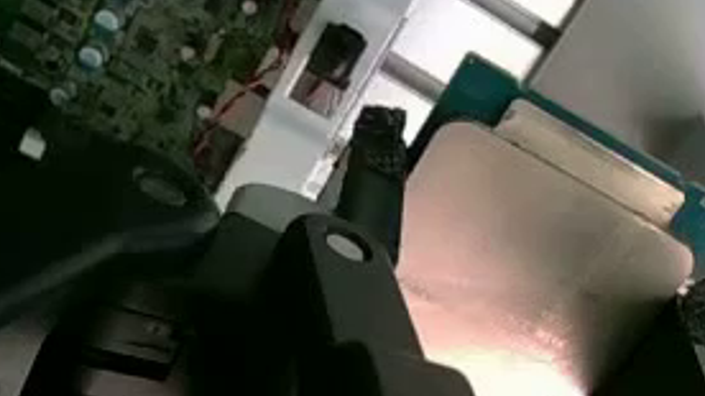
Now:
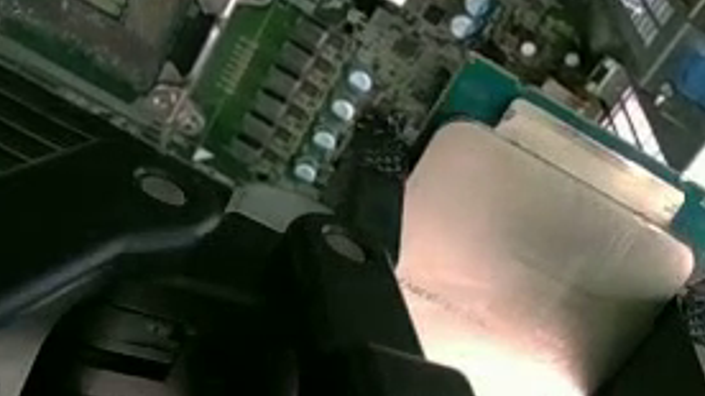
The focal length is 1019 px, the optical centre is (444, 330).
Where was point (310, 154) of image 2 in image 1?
[96, 38]
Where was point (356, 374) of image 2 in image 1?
on the gripper
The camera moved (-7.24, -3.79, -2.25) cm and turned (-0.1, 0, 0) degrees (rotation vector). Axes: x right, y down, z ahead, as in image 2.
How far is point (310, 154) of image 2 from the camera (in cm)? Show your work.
Match in image 1: (96, 38)
Lens distortion: small
With the camera's turn undone = (96, 38) rotated by (0.1, 0, 0) degrees = (96, 36)
Disparity in x = 96 - 310 = -214 px
Pixels from centre = 96 - 444 = -348 px
Depth = (focal length * move right - pixels from centre * move ahead) / disparity = (1019 * (-7.24) - (-348) * (-2.25)) / (-214) = (-7377.56 - 783) / (-214) = -8160.56 / (-214) = 38.1 cm
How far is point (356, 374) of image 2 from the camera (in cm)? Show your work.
Match in image 1: it moves with the camera, so can't triangulate
Depth by eye: about 8.8 cm
